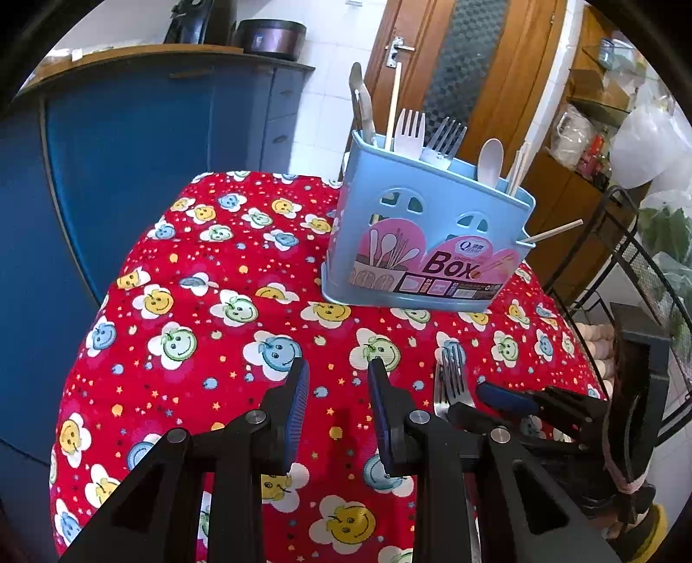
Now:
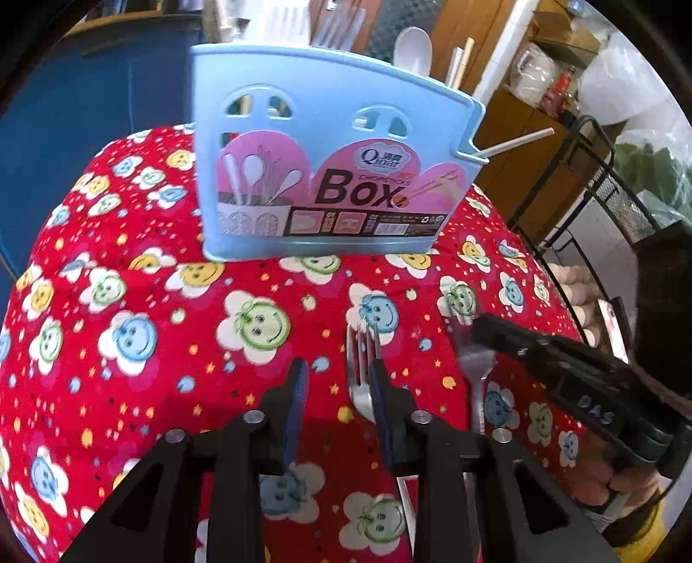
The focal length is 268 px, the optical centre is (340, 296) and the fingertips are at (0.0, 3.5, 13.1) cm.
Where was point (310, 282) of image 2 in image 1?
[412, 328]
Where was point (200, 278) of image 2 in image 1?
[333, 315]
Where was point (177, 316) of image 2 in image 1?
[319, 341]
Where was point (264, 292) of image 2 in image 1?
[383, 331]
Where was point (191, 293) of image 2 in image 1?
[328, 325]
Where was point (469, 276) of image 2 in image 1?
[514, 332]
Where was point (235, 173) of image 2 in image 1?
[375, 244]
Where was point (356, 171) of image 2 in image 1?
[453, 254]
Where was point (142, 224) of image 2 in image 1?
[262, 260]
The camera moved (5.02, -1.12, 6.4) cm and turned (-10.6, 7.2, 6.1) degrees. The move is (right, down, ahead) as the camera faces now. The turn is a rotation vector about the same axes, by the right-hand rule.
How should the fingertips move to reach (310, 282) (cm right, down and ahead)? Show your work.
Same point in image 1: (412, 328)
Lens distortion: small
With the camera's turn undone = (412, 328) rotated by (10.6, -7.2, -6.1) degrees = (377, 272)
Parallax in x = 377 − 310 = 67 px
Pixels from centre = 377 − 340 = 37 px
Depth = (focal length × move right − pixels from centre × move ahead) / parallax = (268 × 5.02 − 37 × 6.4) / 67 = (1345.36 − 236.8) / 67 = 1108.56 / 67 = 16.5 cm
Right of the camera = (x − centre x) × depth / focal length = (310 − 340) × 16.5 / 268 = -1.8 cm
Down from the camera = (y − centre y) × depth / focal length = (282 − 296) × 16.5 / 268 = -0.9 cm
Offset = (right, down, depth) − fingertips = (-1.8, -0.9, 16.5) − (0.0, 3.5, 13.1) = (-1.8, -4.4, 3.4) cm
Is that point where the fingertips would close? no
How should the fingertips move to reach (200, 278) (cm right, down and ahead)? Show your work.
Same point in image 1: (333, 315)
Lens distortion: too large to triangulate
Depth ≈ 14.4 cm
Right of the camera ≈ -8.3 cm
Down from the camera ≈ -1.1 cm
Offset = (right, down, depth) − fingertips = (-8.3, -1.1, 14.4) − (0.0, 3.5, 13.1) = (-8.3, -4.6, 1.3) cm
Is that point where the fingertips would close? no
